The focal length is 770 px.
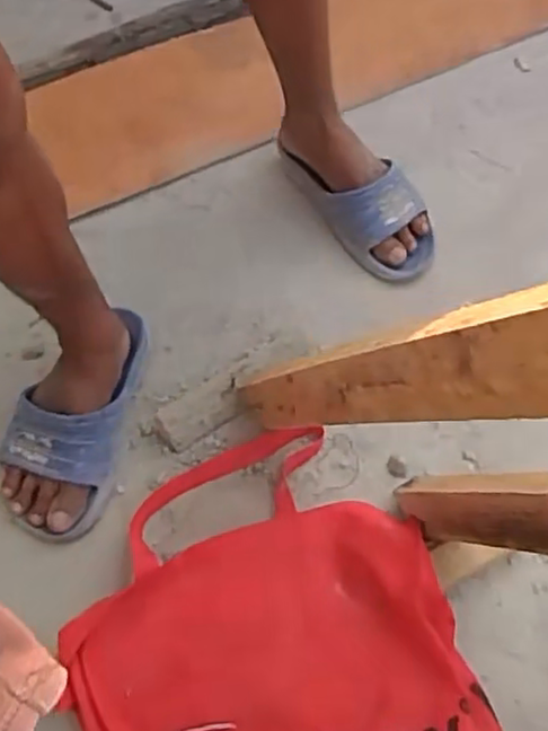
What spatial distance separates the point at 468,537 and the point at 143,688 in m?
0.315

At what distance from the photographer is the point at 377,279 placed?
3.080ft

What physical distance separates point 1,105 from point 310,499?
0.497 meters

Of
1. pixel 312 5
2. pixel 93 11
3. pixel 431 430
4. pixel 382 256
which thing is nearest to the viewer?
pixel 312 5

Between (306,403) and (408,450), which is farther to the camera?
(408,450)

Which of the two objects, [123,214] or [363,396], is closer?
[363,396]

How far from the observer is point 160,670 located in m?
0.683

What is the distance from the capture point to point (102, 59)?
3.442 ft

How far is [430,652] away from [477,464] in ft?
0.690

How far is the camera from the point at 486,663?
2.361 ft

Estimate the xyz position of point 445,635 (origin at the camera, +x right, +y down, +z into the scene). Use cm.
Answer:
(15.2, 24.1, 69.4)

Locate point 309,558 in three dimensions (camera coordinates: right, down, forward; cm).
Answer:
(3.4, 18.9, 75.6)

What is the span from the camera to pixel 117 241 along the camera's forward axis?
946 mm

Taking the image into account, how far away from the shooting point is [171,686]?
0.675 m

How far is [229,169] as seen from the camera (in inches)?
39.57

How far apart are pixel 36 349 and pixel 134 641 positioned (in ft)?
1.150

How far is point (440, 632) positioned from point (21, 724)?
0.452 meters

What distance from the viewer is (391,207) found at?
0.930 meters

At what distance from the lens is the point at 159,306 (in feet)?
2.997

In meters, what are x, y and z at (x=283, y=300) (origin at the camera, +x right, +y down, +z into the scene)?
(0.010, -0.076, 0.906)

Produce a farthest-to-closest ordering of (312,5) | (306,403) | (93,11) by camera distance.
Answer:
(93,11), (312,5), (306,403)

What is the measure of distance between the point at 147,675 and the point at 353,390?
1.082 feet

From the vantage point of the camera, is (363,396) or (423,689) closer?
(363,396)
